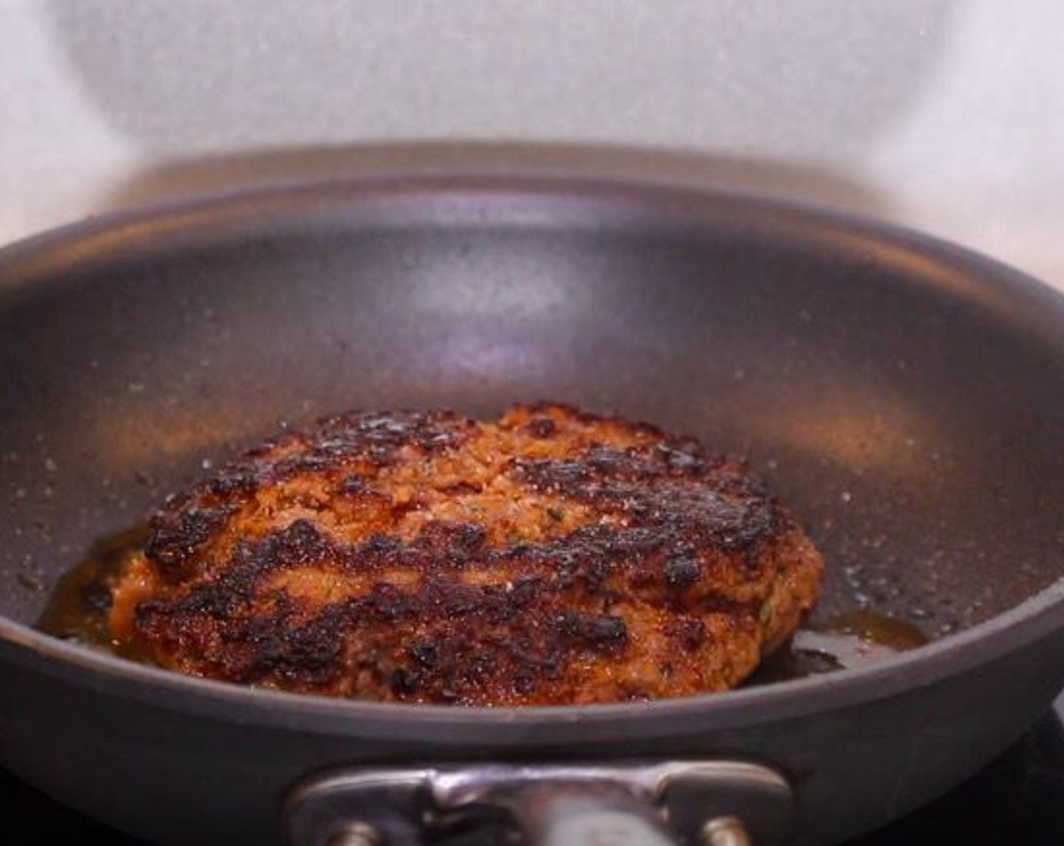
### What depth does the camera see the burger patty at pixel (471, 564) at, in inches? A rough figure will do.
18 inches

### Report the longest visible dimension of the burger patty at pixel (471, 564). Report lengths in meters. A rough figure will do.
0.12 meters

